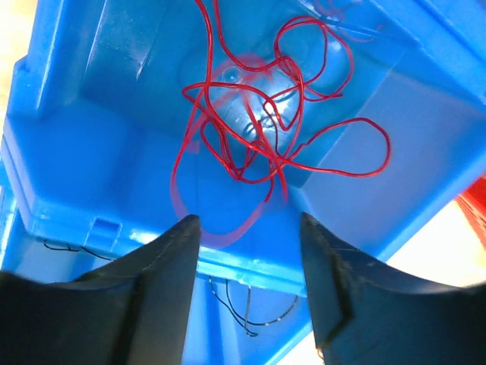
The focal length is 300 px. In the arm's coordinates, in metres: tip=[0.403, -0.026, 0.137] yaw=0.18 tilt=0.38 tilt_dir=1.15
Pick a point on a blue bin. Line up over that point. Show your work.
Blue bin: at (99, 113)
Going straight down, the gripper lands at: (220, 135)
Error right in the image: about -0.085 m
Error up in the image: about 0.028 m
Image right, in the arm's axes = (cos(yaw), sin(yaw)) = (cos(0.18), sin(0.18)) = (0.984, 0.179)
Image up, in the arm's axes = (-sin(yaw), cos(yaw)) = (-0.179, 0.984)
Move = error right * image right + error up * image up = -0.085 * (0.984, 0.179) + 0.028 * (-0.179, 0.984) = (-0.089, 0.012) m
New position = tip + move = (0.403, -0.026) + (-0.089, 0.012) = (0.314, -0.014) m
Distance to move = sqrt((-0.089)^2 + 0.012^2) = 0.090 m
Lined up already (within 0.02 m)? 0.090 >= 0.02, so no
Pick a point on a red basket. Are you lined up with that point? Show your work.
Red basket: at (471, 201)
Going straight down, the gripper lands at: (220, 135)
Error right in the image: about 0.203 m
Error up in the image: about -0.053 m
Image right, in the arm's axes = (cos(yaw), sin(yaw)) = (cos(0.18), sin(0.18)) = (0.984, 0.179)
Image up, in the arm's axes = (-sin(yaw), cos(yaw)) = (-0.179, 0.984)
Move = error right * image right + error up * image up = 0.203 * (0.984, 0.179) + (-0.053) * (-0.179, 0.984) = (0.209, -0.016) m
New position = tip + move = (0.403, -0.026) + (0.209, -0.016) = (0.612, -0.042) m
Distance to move = sqrt(0.209^2 + (-0.016)^2) = 0.210 m
Lined up (within 0.02 m)? 0.210 >= 0.02, so no
